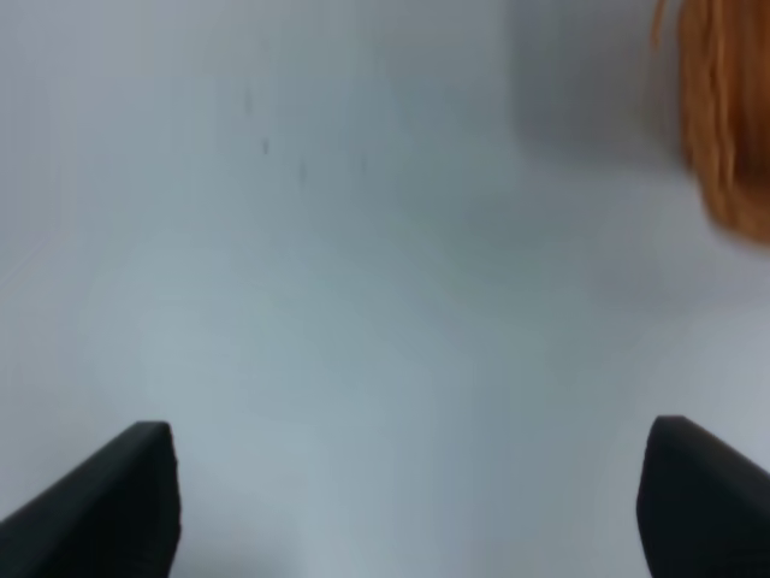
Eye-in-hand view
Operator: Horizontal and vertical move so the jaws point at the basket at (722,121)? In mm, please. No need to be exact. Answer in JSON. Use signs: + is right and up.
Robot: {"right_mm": 169, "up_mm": 9}
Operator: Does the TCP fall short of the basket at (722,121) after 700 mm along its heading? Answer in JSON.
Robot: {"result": false}
